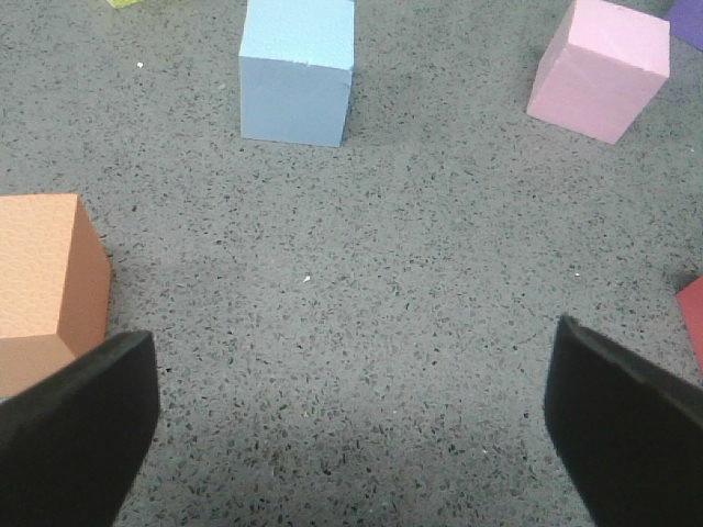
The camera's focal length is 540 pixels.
Input: At what distance from the camera does the spot at <293, 265> appear?
Output: ~28.0 cm
Input: Roughly how far is the spot at <24, 349> from the spot at <349, 392> in the actual scene?
Output: ~13.1 cm
Input: Is the spot at <532, 350> nearer to the camera than the spot at <24, 349>, or the other way round?
Output: The spot at <24, 349>
Input: Please report the distance between the lens and the spot at <253, 497>.
Output: ~21.9 cm
Input: Need the farther of the spot at <382, 167> and the spot at <349, 392> from the camera.
Output: The spot at <382, 167>
